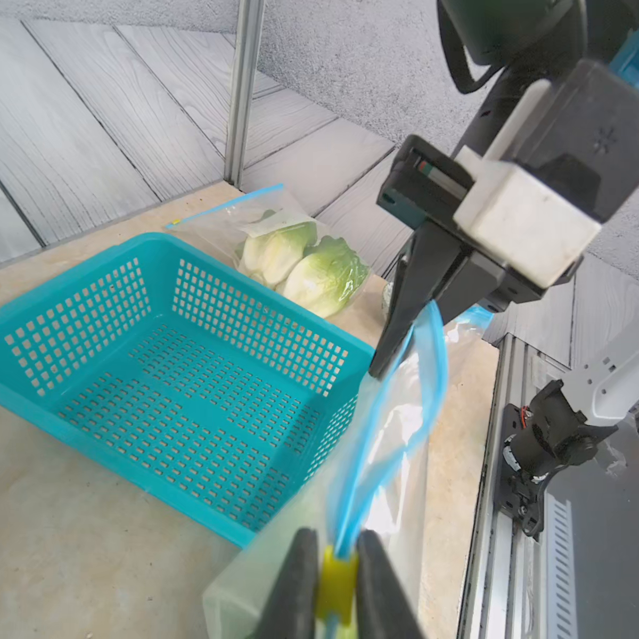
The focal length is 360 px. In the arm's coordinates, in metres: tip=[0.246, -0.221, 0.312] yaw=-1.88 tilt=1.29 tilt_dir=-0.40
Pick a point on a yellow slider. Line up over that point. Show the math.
Yellow slider: pixel (336, 573)
Spot straight below the gripper: (327, 540)
Offset right in the image: about 0.000 m
Offset up in the image: about -0.009 m
Image right, in the arm's axes = (cos(yaw), sin(yaw)) = (cos(-1.88), sin(-1.88)) = (-0.304, -0.953)
Image up, in the arm's axes = (-sin(yaw), cos(yaw)) = (0.953, -0.304)
Move = offset right * image right + offset up * image up = 0.000 * (-0.304, -0.953) + (-0.009) * (0.953, -0.304) = (-0.009, 0.003) m
Goal = tip + move = (0.246, -0.221) + (-0.009, 0.003) = (0.237, -0.218) m
Distance to move = sqrt((-0.009)^2 + 0.003^2) = 0.009 m
Lined up before the move (within 0.02 m)? 0.009 < 0.02, so yes
